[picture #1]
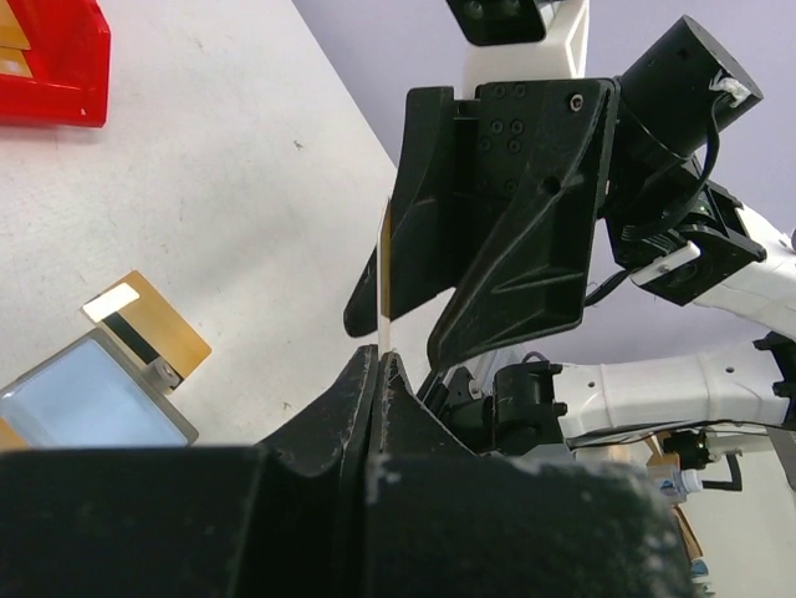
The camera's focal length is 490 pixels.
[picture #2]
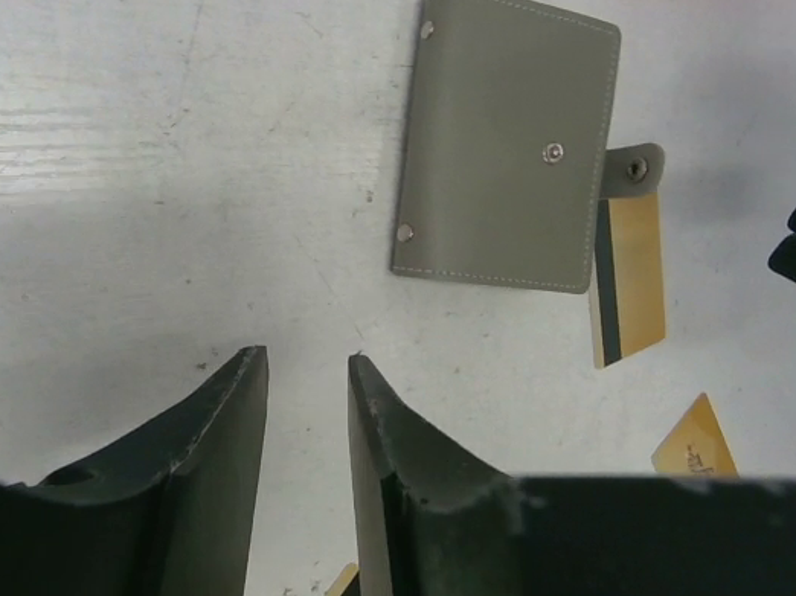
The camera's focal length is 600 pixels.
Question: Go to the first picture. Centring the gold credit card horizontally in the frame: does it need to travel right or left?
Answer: right

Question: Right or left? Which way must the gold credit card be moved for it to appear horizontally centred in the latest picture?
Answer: left

